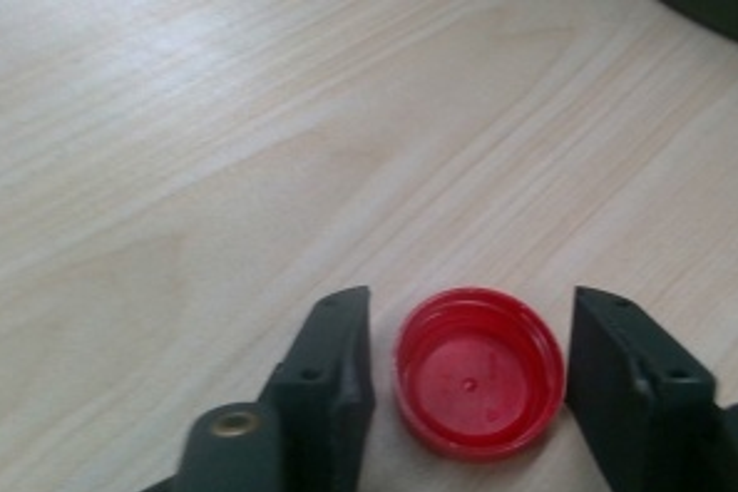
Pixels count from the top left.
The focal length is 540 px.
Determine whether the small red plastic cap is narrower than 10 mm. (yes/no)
no
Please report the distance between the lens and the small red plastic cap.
113 mm
